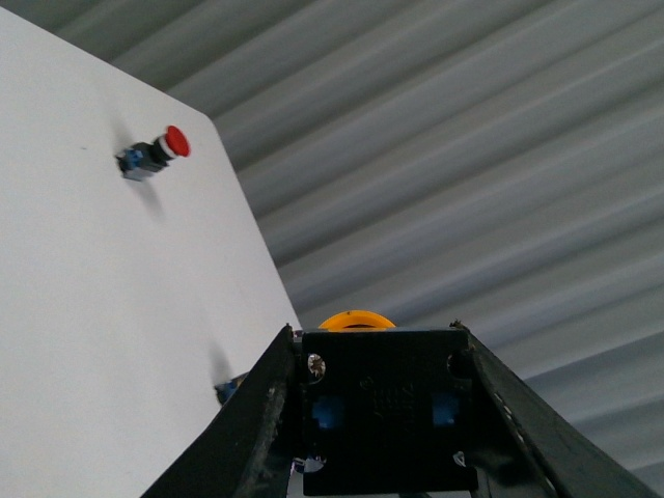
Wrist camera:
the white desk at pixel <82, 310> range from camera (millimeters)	332
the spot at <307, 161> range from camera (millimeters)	984
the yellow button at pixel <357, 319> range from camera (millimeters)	117
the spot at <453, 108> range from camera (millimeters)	921
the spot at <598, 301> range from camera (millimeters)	880
